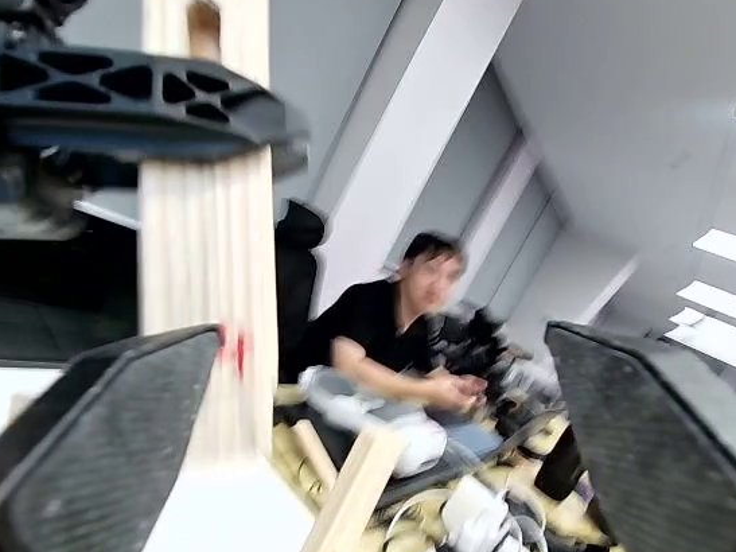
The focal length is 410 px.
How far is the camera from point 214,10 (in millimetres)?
146

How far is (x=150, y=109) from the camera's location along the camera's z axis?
0.382 feet

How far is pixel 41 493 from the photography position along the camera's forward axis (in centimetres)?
4.6

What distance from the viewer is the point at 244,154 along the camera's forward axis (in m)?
0.13

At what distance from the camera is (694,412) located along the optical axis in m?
0.06

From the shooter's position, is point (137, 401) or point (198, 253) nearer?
point (137, 401)

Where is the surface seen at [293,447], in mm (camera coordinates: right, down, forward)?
(-119, 276, 640)

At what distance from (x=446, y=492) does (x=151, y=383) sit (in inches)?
30.16

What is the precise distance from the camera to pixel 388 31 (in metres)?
1.79

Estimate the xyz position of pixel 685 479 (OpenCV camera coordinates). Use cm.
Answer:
(4.8, 3.1, 5.7)

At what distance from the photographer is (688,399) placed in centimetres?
5.9

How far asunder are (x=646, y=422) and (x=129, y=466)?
0.274ft

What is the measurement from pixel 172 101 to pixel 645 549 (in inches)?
6.05

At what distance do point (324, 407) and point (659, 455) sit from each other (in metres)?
0.71

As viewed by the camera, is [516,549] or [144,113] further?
[516,549]

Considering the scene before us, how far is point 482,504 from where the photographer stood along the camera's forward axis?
560 millimetres

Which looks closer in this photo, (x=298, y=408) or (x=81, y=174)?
(x=81, y=174)

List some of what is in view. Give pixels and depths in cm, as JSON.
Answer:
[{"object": "notch", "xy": [202, 26], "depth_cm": 14.6}]
